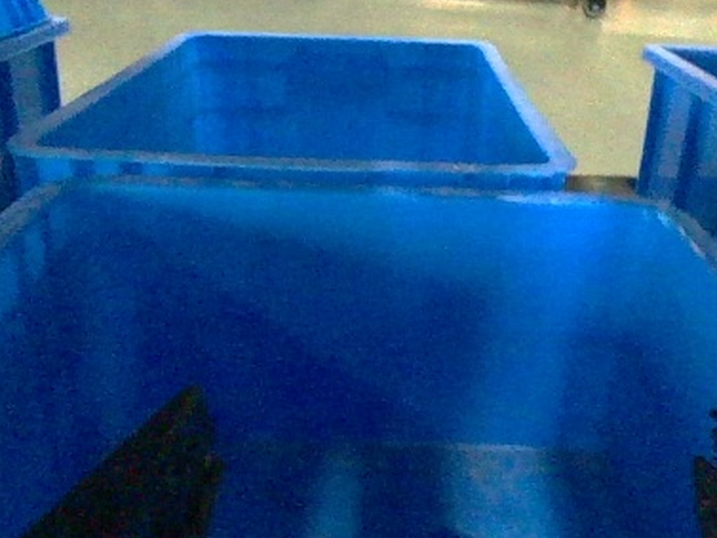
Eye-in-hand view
**Pick the farther one: the point at (558, 508) or the point at (155, 436).**
point at (558, 508)

**dist the point at (449, 440) to the point at (257, 249), in centimetres?**
15.8

**When you look at this picture and think about how far things are from the camera, which would you say is nearer, the point at (181, 480) or the point at (449, 440)?**
point at (181, 480)

**The point at (497, 59) or the point at (257, 249), which one's closer?**
point at (257, 249)

**Is the camera more than 20 cm away from the point at (77, 211)? (Y/N)**
Y

